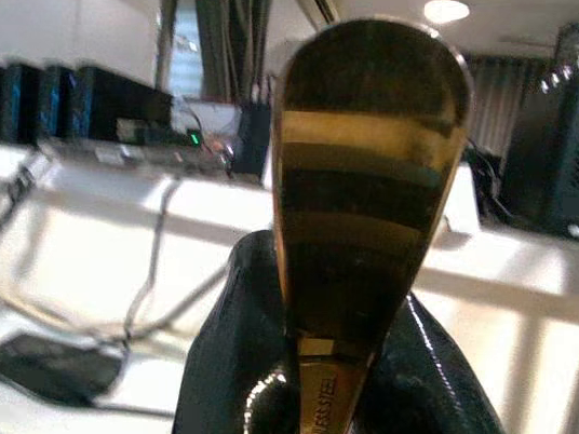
Looking at the spot at <354, 419> and the spot at <522, 258>, the one further back is the spot at <522, 258>.
Comparing the spot at <340, 363> and the spot at <167, 251>, the more distant object is the spot at <167, 251>.
Along the camera's viewing axis, the spot at <554, 336> is 0.372 meters out.
A straight line from the spot at <167, 251> to the spot at <340, 363> would be 0.421 meters long.
By my estimate, the spot at <476, 215> is 0.338 meters from the camera.
From the viewpoint of this photo, the spot at <544, 369> is 0.374 meters away.
